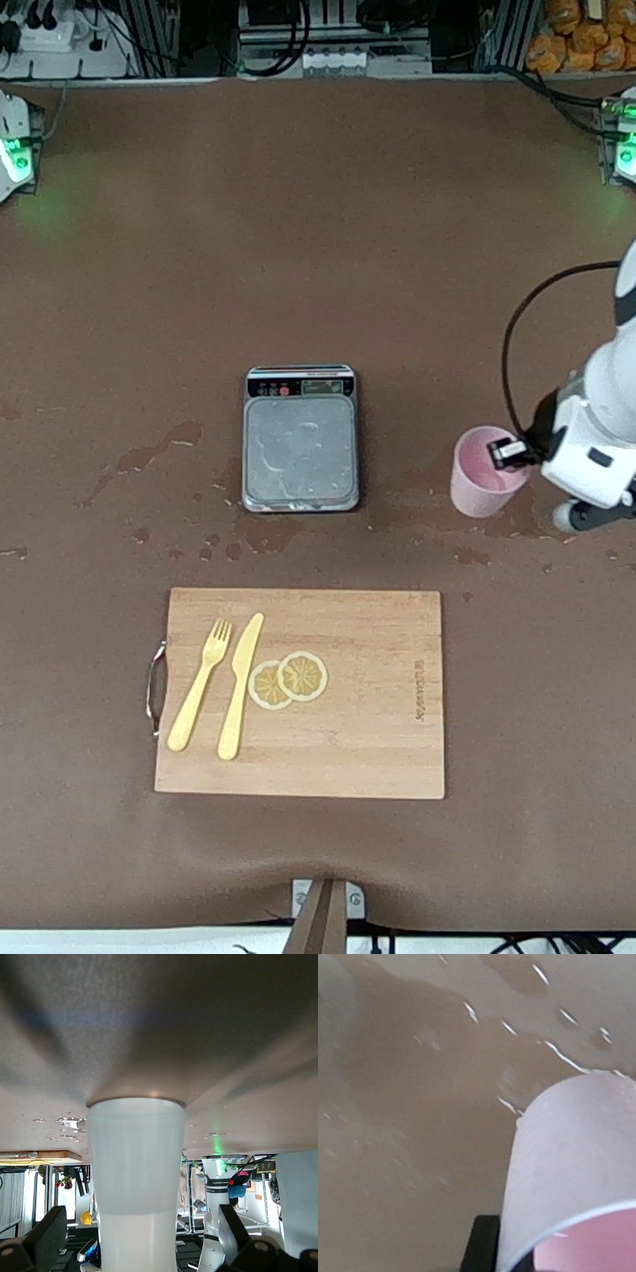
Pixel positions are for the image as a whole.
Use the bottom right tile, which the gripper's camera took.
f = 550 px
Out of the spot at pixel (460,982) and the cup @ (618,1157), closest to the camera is the cup @ (618,1157).
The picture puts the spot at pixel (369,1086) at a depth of 34.6 cm.
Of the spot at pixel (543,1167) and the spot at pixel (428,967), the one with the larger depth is the spot at pixel (428,967).
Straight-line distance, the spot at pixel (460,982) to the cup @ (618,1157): 21.4 cm.
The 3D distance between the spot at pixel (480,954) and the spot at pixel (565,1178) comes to 21.2 cm.
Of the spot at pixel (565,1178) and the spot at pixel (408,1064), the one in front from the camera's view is the spot at pixel (565,1178).
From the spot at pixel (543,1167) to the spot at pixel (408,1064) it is 20.8 cm.
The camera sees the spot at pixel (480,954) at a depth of 31.5 cm.
